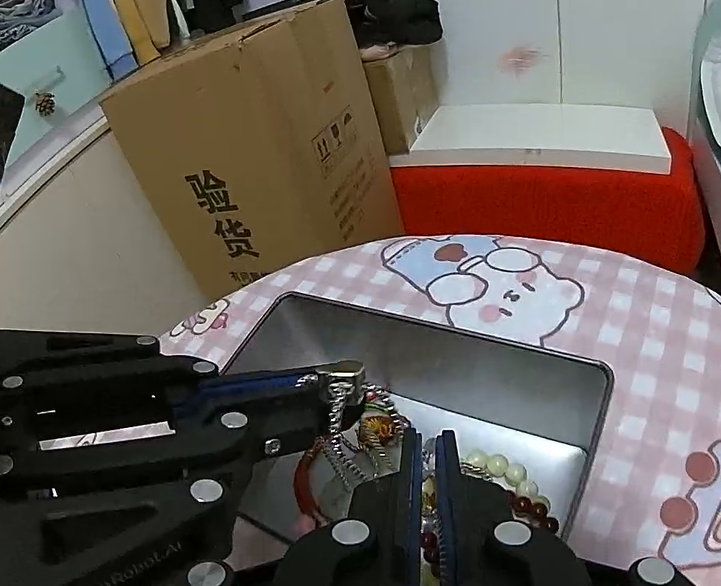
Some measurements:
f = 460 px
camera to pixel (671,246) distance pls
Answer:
0.918 meters
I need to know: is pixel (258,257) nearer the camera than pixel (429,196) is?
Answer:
Yes
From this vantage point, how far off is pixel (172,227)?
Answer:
1.007 meters
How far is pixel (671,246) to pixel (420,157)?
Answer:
0.651 meters
